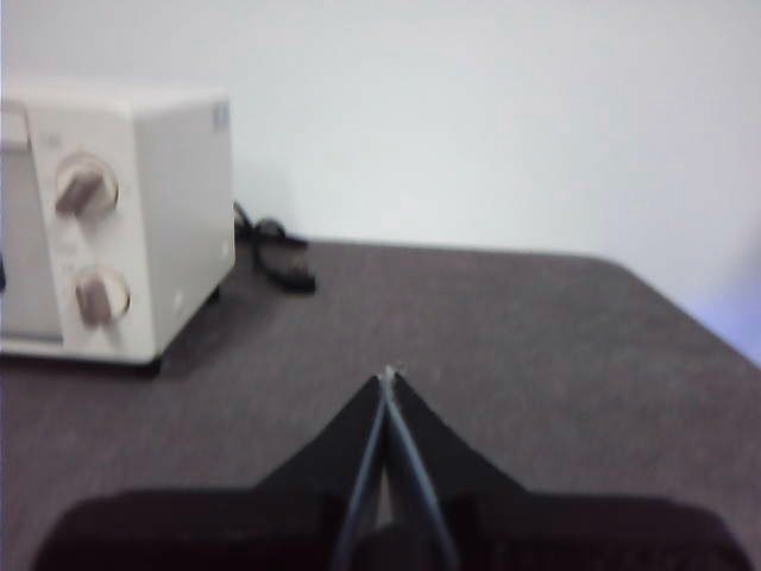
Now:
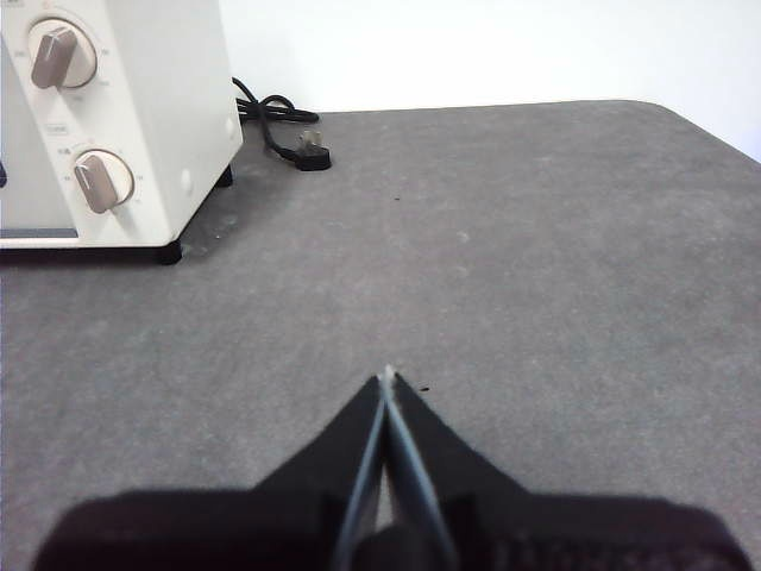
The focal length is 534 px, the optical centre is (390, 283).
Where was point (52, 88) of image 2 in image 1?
[71, 216]
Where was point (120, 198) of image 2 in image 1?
[113, 313]
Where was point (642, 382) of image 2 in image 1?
hidden
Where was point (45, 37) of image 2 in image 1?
[74, 173]
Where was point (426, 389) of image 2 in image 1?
hidden
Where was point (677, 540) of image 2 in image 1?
on the gripper
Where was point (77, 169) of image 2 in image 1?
[78, 285]
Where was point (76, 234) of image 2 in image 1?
[62, 346]
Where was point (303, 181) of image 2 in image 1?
[287, 304]
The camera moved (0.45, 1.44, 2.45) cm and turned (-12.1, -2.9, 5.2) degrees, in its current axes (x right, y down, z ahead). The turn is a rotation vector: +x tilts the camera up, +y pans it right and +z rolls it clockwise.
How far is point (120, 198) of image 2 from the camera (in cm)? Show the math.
Match in image 1: (113, 313)
Lens distortion: small
Without the rotation = (113, 313) rotated by (12.1, 2.9, -5.2) degrees = (144, 224)
Parallax in y = 224 − 198 = 26 px
Pixels from centre = 224 − 283 = -59 px
Depth = (focal length × move down − pixels from centre × move ahead) / parallax = (534 × 1.44 − (-59) × 2.45) / 26 = (768.96 − (-144.55)) / 26 = 913.51 / 26 = 35.1 cm
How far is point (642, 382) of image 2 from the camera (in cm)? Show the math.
Match in image 1: hidden, so can't triangulate
Estimated depth ≈ 29.4 cm
